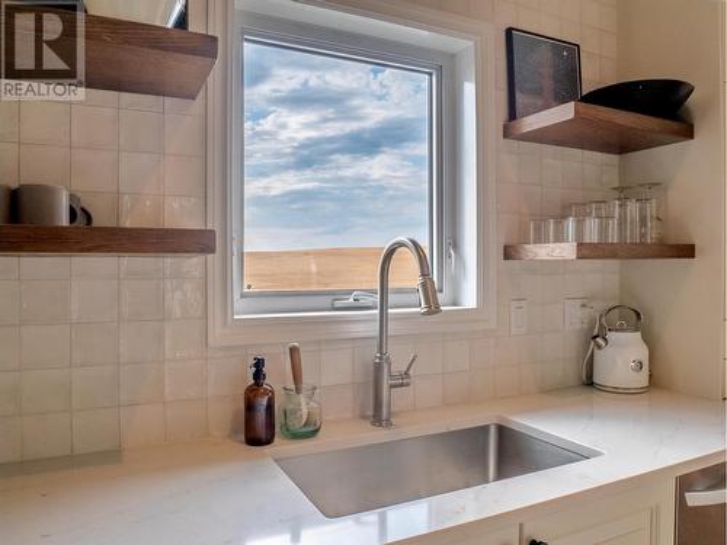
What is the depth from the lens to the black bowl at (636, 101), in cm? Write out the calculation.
Opposite edges: (583, 94), (682, 110)
True size across the line of sight ≈ 31.8 cm
Apparent size = √((682 - 583)² + (110 - 94)²) = 100 px
Focal length ≈ 500 px
Distance from the camera = focal length × true size / apparent size = 500 × 31.8 / 100 = 159.0 cm
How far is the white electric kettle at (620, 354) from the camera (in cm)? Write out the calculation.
Opposite edges: (616, 304), (616, 392)
True size across the line of sight ≈ 29.6 cm
Apparent size = 392 - 304 = 88 px
Distance from the camera = focal length × true size / apparent size = 500 × 29.6 / 88 = 168.2 cm
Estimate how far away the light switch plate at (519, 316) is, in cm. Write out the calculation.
Opposite edges: (518, 298), (518, 334)
True size across the line of sight ≈ 11.7 cm
Apparent size = 334 - 298 = 36 px
Distance from the camera = focal length × true size / apparent size = 500 × 11.7 / 36 = 162.5 cm
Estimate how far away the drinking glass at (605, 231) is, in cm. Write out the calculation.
Opposite edges: (606, 216), (605, 243)
True size across the line of sight ≈ 8.3 cm
Apparent size = √((606 - 605)² + (243 - 216)²) = 27 px
Distance from the camera = focal length × true size / apparent size = 500 × 8.3 / 27 = 153.7 cm
